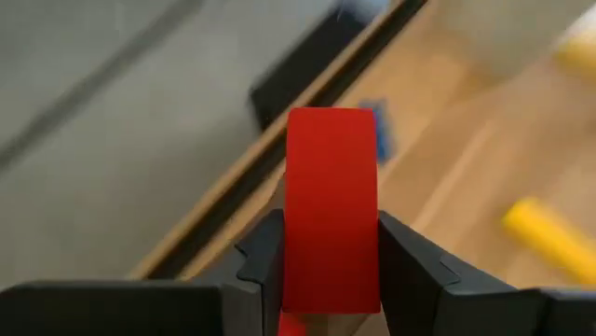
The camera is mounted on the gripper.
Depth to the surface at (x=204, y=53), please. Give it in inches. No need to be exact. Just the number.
58
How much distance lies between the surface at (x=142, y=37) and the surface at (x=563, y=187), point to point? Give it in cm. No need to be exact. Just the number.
174
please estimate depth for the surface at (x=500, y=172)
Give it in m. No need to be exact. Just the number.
0.32
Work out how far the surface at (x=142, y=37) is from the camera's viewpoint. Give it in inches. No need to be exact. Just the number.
59
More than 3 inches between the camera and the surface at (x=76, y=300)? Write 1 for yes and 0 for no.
0
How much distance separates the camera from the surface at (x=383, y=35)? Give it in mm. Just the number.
382
